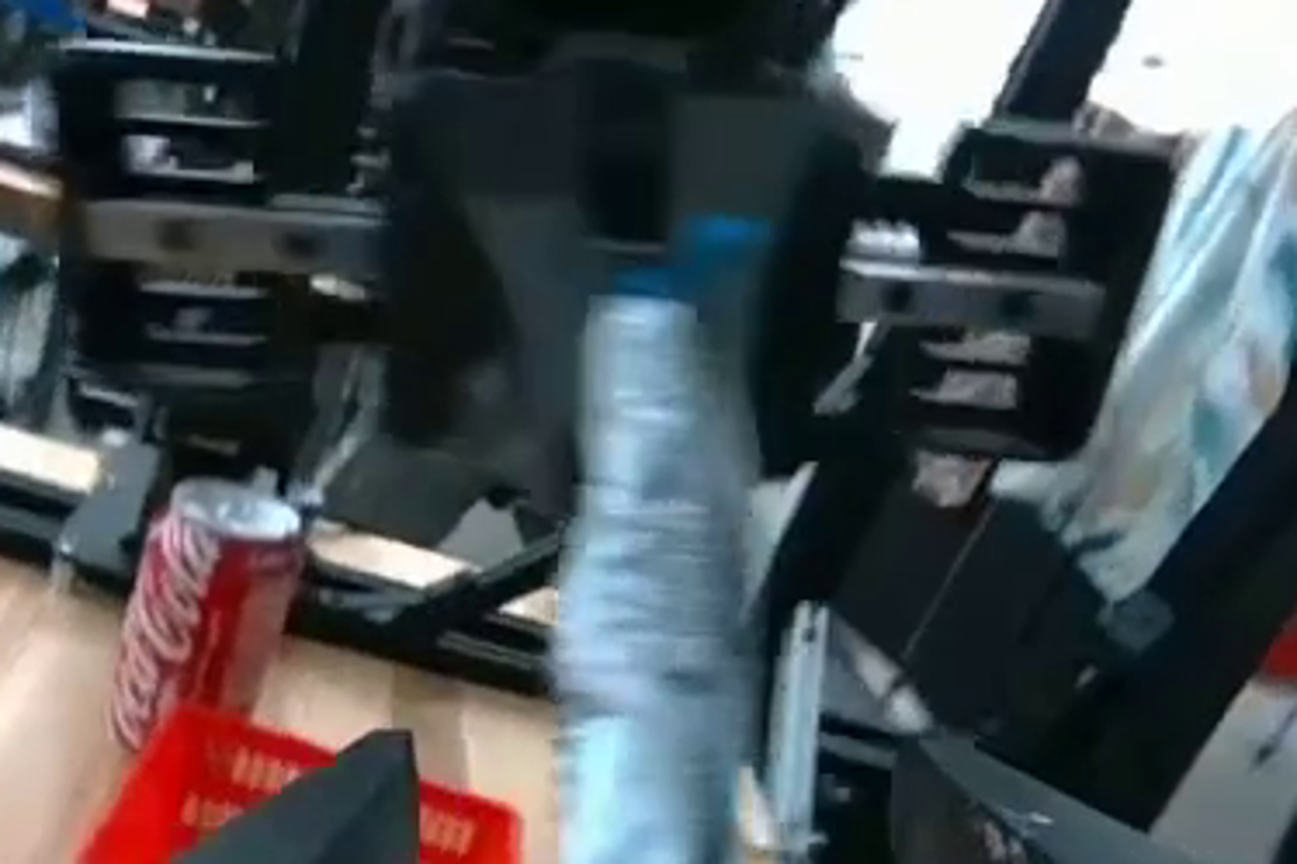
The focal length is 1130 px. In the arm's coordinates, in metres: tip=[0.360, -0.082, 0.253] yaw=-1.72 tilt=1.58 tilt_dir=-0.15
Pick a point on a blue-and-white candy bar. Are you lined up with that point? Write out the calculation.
Blue-and-white candy bar: at (643, 657)
Spot straight below the gripper: below the image
Error right in the image ≈ -0.002 m
Error up in the image ≈ 0.029 m
Image right, in the arm's axes = (cos(yaw), sin(yaw)) = (cos(-1.72), sin(-1.72)) = (-0.149, -0.989)
Image up, in the arm's axes = (-sin(yaw), cos(yaw)) = (0.989, -0.149)
Move = error right × image right + error up × image up = -0.002 × (-0.149, -0.989) + 0.029 × (0.989, -0.149) = (0.029, -0.002) m
Target = tip + move = (0.360, -0.082) + (0.029, -0.002) = (0.389, -0.084) m
Length of the move = √(0.029² + (-0.002)²) = 0.029 m
Lined up (within 0.02 m)? 0.029 ≥ 0.02, so no
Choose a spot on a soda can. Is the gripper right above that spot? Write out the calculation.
Soda can: at (192, 595)
Spot straight below the gripper: below the image
Error right in the image ≈ -0.121 m
Error up in the image ≈ 0.343 m
Image right, in the arm's axes = (cos(yaw), sin(yaw)) = (cos(-1.72), sin(-1.72)) = (-0.149, -0.989)
Image up, in the arm's axes = (-sin(yaw), cos(yaw)) = (0.989, -0.149)
Move = error right × image right + error up × image up = -0.121 × (-0.149, -0.989) + 0.343 × (0.989, -0.149) = (0.357, 0.069) m
Target = tip + move = (0.360, -0.082) + (0.357, 0.069) = (0.717, -0.013) m
Length of the move = √(0.357² + 0.069²) = 0.364 m
Lined up (within 0.02 m)? 0.364 ≥ 0.02, so no
